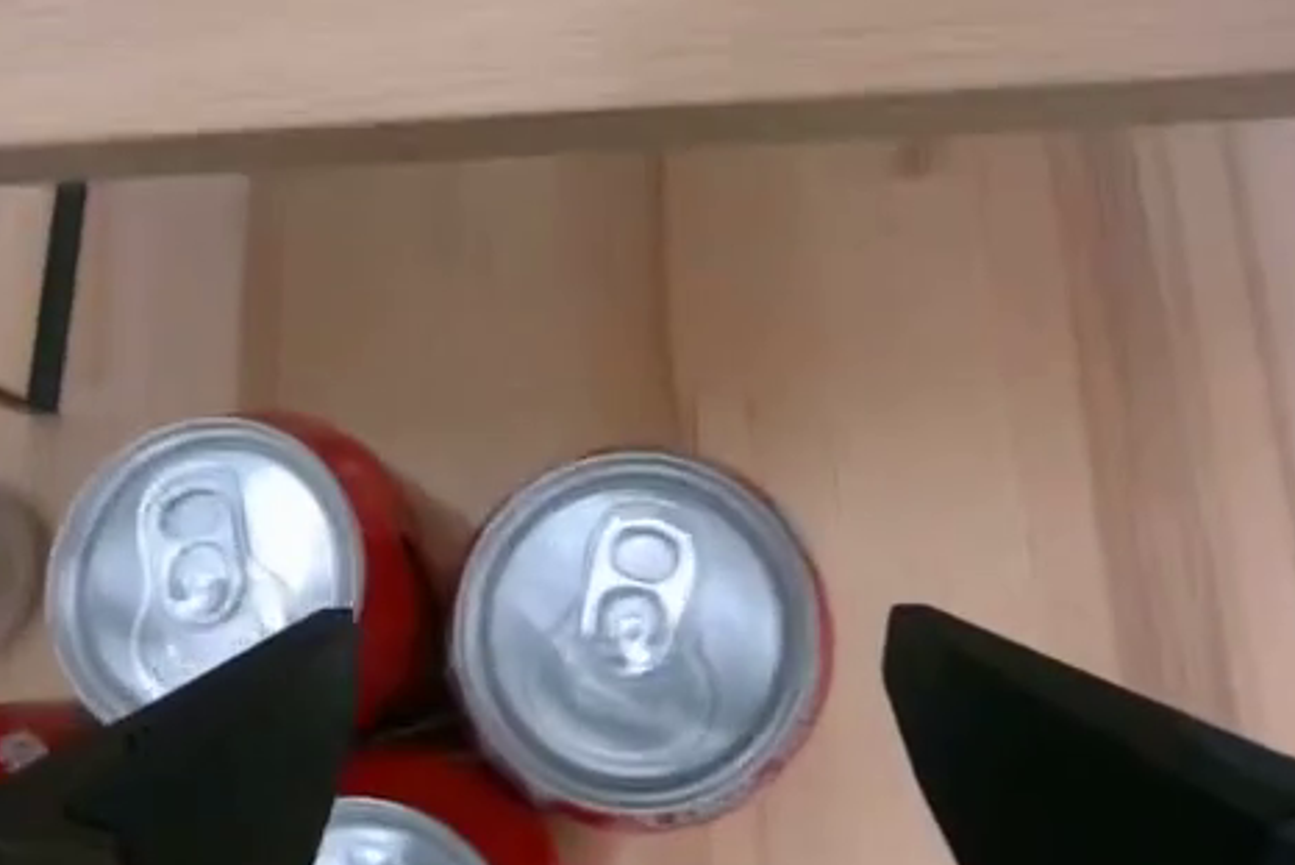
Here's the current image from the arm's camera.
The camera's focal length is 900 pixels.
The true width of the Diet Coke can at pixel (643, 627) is 2.4 in.
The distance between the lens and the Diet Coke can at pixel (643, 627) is 5.6 in.
